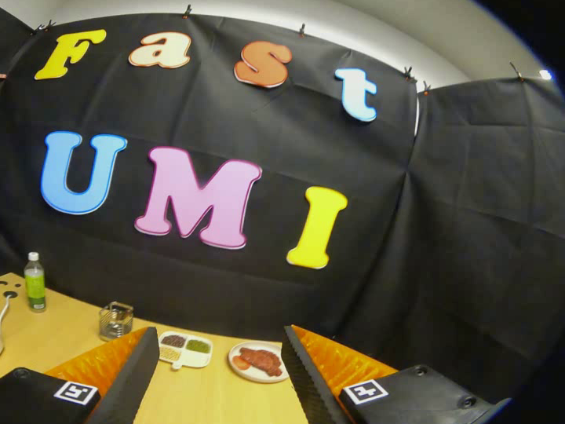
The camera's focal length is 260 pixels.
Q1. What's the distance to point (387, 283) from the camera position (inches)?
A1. Roughly 34.1 in from the viewpoint.

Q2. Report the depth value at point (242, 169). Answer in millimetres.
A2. Estimated at 774 mm.

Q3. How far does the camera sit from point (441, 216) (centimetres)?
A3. Roughly 77.3 cm.

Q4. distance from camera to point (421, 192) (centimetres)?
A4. About 87.2 cm.

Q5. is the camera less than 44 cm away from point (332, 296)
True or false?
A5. False

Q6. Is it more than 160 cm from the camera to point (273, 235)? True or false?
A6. False

